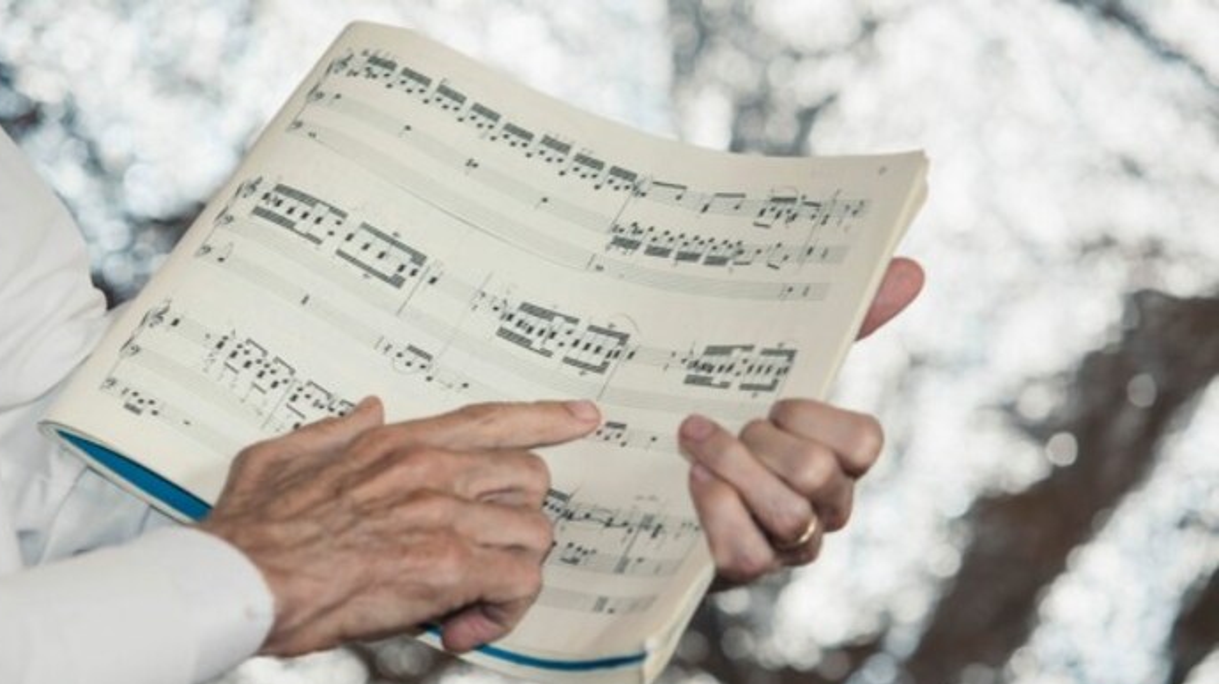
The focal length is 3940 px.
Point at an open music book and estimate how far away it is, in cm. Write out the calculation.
Location: (496, 306)
Edge pixels: (135, 306), (857, 320)
Apparent size = √((857 − 135)² + (320 − 306)²) = 722 px
Physical size ≈ 27.0 cm
Distance = focal length × physical size ÷ apparent size = 3940 × 27.0 ÷ 722 = 147.3 cm
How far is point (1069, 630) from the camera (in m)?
1.875
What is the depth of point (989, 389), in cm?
188.4
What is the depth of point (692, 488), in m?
1.400
